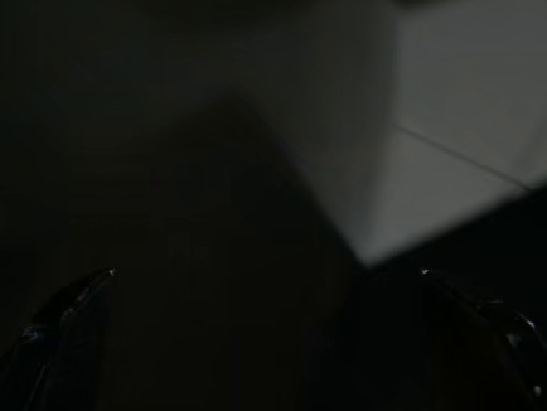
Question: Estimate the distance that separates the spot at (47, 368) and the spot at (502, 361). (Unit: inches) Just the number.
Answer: 2.8

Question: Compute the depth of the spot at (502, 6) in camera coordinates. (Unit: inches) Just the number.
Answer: 35.3

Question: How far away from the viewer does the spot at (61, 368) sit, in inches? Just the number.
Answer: 3.0

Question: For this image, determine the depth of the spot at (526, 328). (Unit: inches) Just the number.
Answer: 3.4

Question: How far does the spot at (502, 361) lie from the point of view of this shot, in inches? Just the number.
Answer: 3.2

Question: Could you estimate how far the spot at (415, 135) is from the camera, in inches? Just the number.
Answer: 32.5

